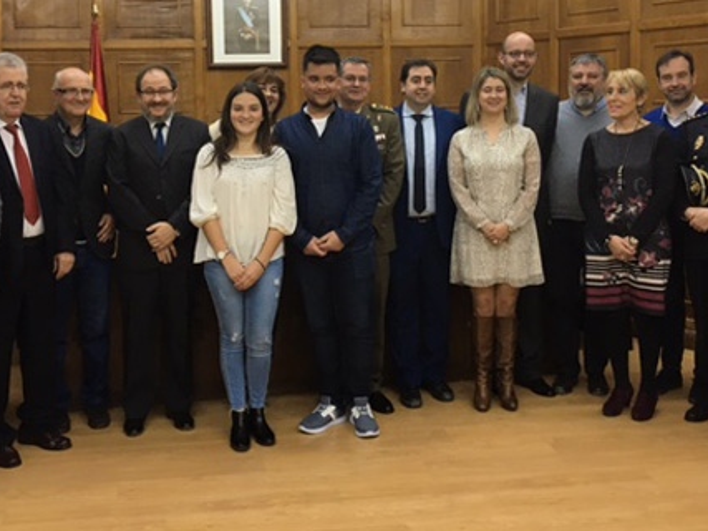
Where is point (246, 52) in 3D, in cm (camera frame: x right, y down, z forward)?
(-76, -150, 760)

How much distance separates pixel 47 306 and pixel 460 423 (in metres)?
1.69

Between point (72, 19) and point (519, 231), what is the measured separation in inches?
166

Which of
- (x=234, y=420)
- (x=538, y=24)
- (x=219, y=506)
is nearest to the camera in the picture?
(x=219, y=506)

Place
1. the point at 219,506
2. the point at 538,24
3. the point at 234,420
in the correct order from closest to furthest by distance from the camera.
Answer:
the point at 219,506
the point at 234,420
the point at 538,24

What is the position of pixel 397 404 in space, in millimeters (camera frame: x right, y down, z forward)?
(186, 600, 4706)

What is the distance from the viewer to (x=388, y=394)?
4.86 metres

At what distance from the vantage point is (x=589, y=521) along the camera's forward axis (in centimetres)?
332

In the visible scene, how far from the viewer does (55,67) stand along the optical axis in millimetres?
7355

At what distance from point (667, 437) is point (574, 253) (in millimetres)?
953

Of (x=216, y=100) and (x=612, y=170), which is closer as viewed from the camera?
(x=612, y=170)

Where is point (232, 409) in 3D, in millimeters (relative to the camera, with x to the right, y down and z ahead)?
(-465, 551, 4145)

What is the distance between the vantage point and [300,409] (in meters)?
4.65

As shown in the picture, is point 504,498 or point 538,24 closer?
point 504,498

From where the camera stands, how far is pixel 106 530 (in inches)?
128

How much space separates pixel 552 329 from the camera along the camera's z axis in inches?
198

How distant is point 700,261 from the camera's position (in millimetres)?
4306

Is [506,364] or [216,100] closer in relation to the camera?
[506,364]

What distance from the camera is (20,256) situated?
378 centimetres

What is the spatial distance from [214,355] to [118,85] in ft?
10.9

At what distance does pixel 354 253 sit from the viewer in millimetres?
4210

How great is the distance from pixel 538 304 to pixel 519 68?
106cm

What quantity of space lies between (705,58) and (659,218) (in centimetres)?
228
